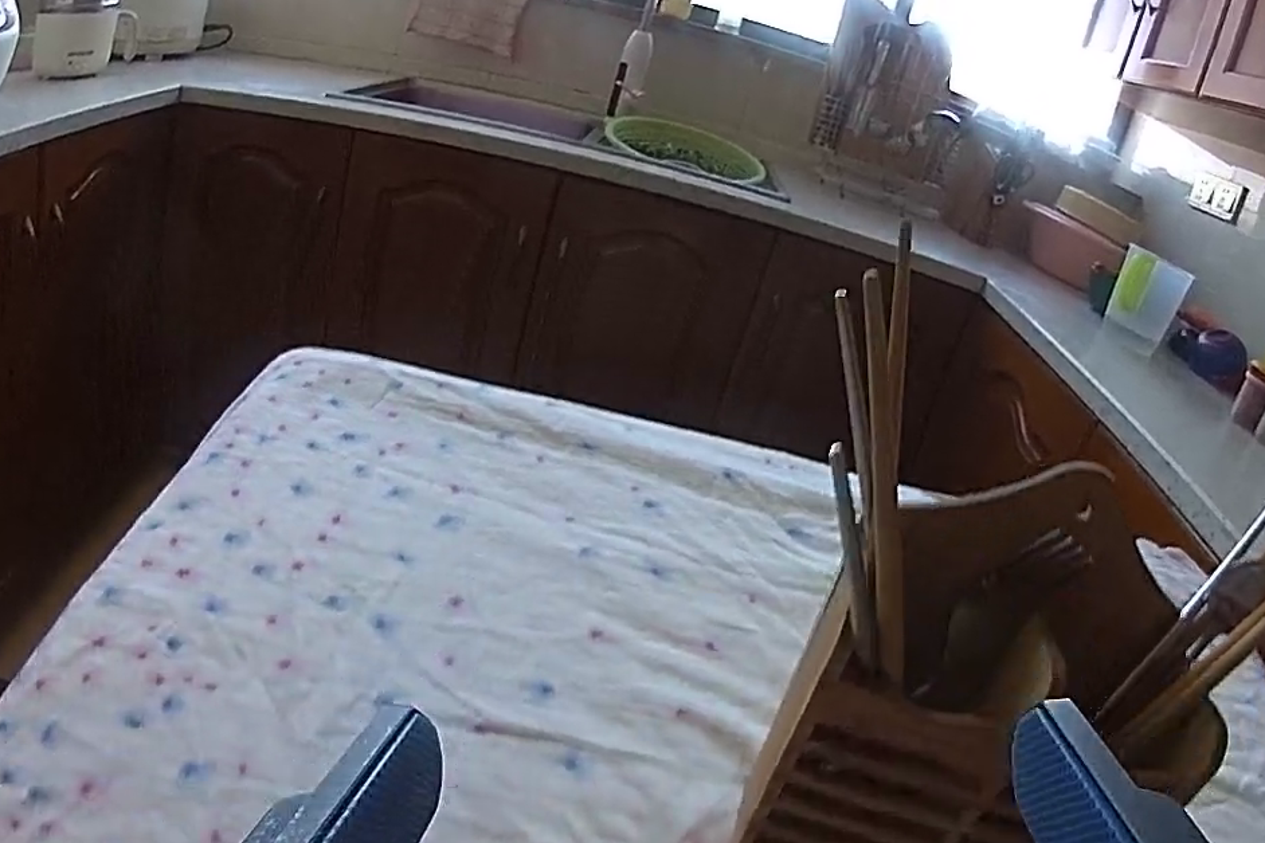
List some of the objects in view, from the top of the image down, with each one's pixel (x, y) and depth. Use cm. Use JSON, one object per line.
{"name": "green basket", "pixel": [665, 142], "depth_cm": 141.7}
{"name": "wooden chopstick", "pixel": [881, 498], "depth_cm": 23.2}

